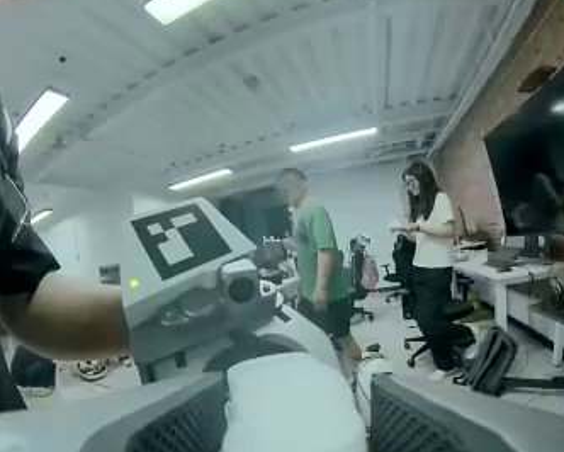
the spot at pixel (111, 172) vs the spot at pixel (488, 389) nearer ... The spot at pixel (488, 389).
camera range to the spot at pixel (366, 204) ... 4.53 m.
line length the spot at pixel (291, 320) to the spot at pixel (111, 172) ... 4.83 m.
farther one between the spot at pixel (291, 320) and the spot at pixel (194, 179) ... The spot at pixel (194, 179).
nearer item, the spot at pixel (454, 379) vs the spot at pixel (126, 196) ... The spot at pixel (454, 379).
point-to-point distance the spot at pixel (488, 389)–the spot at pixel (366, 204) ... 3.70 m.
